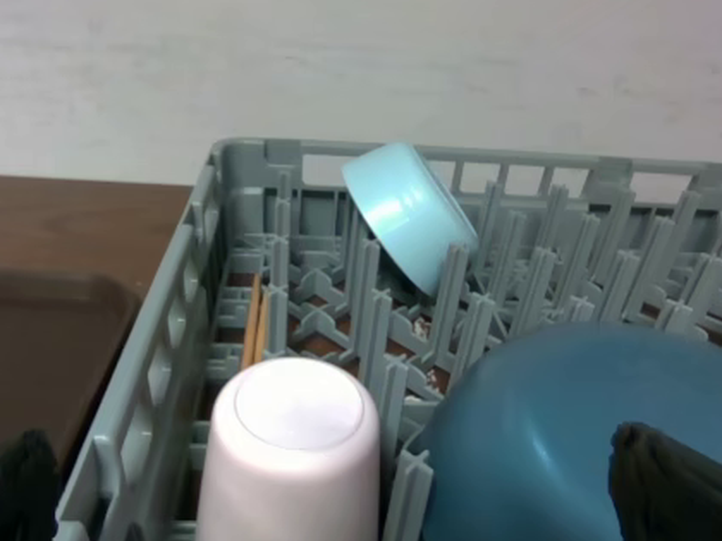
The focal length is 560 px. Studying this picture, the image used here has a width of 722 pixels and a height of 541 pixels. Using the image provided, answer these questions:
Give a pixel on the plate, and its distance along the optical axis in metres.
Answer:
(552,419), 0.207 metres

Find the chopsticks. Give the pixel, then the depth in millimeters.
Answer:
(255,323), 367 millimeters

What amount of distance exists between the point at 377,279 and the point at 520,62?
339mm

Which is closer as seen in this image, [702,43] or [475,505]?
[475,505]

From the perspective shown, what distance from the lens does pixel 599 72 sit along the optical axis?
0.577m

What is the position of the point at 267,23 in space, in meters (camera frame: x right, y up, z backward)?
(-0.090, 0.238, -0.529)

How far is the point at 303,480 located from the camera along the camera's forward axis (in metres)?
0.167

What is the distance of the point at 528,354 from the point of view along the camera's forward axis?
241 mm

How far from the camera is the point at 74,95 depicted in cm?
54.6

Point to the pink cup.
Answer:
[289,462]

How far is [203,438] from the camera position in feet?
0.961

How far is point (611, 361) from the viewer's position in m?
0.233

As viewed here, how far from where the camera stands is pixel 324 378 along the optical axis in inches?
7.83

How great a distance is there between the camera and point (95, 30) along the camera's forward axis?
51.9 centimetres

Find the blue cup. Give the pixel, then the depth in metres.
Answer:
(411, 213), 0.359 metres

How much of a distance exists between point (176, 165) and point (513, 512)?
511 millimetres

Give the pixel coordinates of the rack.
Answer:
[164, 351]

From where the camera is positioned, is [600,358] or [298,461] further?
[600,358]

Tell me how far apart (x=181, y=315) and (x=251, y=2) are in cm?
36.8

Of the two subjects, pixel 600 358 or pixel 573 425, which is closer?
pixel 573 425

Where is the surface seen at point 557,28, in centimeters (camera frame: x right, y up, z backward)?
(19.0, 23.5, -55.3)

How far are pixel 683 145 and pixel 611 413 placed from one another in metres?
0.518
